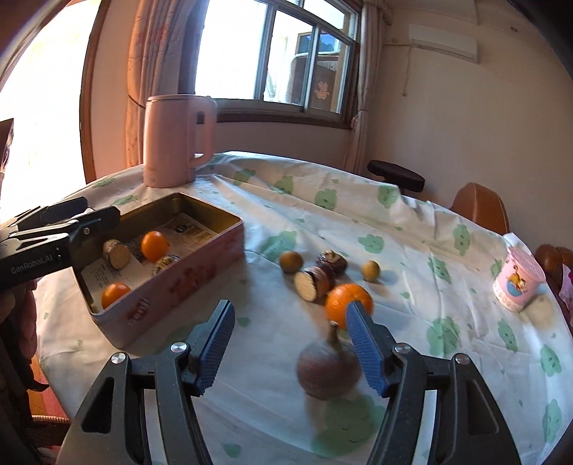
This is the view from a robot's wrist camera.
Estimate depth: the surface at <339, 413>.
Around 0.13 m.
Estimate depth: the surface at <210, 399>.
Around 0.13 m.
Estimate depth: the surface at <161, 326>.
Around 0.17 m.
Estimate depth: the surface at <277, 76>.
Around 1.31 m.
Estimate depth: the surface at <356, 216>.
Around 0.39 m.
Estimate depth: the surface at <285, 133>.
Around 1.53 m.
